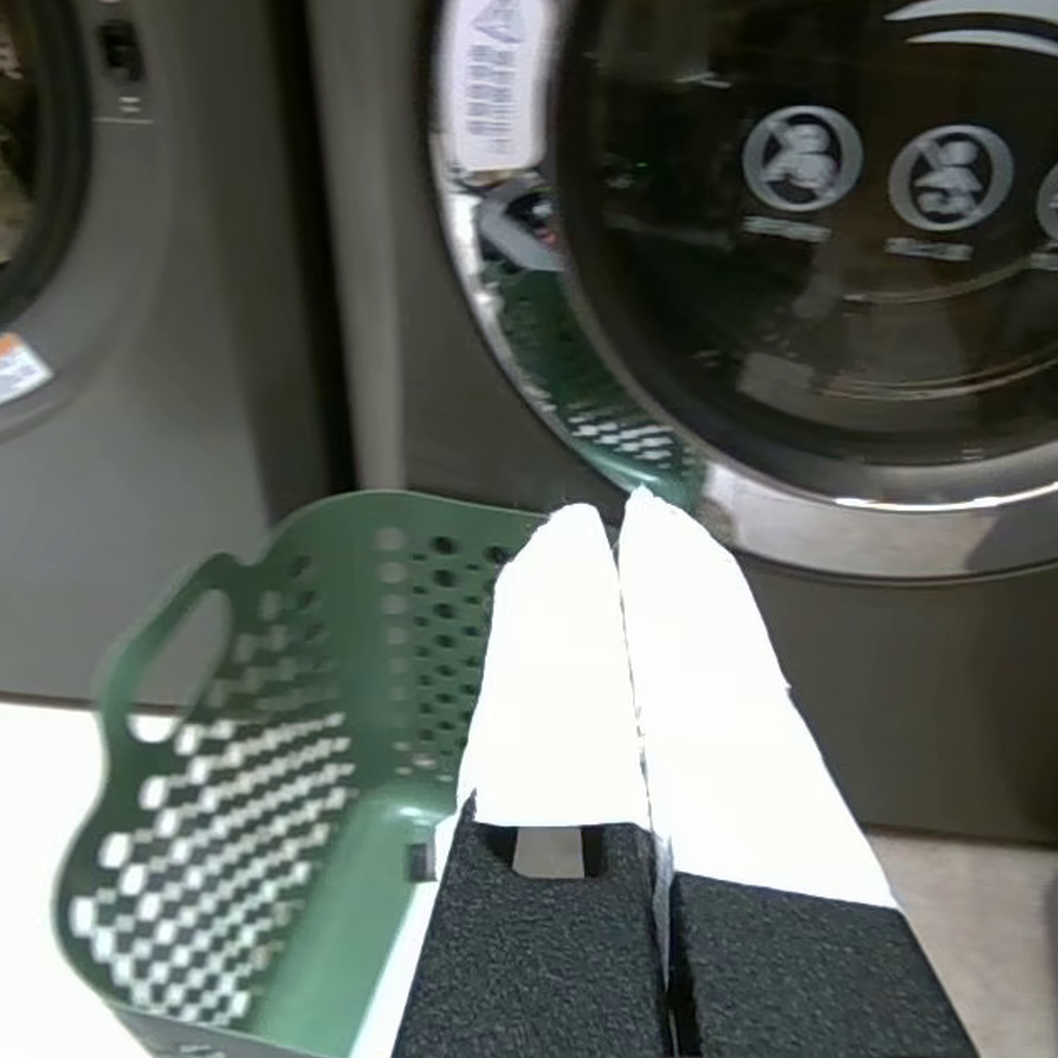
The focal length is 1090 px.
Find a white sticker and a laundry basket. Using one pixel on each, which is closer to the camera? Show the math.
White sticker: at (494, 52), depth ~ 54.0 cm
Laundry basket: at (232, 880), depth ~ 72.6 cm
Compare the depths: 54.0 < 72.6
Closer: white sticker
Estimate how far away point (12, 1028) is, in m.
0.779
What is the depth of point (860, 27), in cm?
51.2
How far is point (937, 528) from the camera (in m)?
0.673
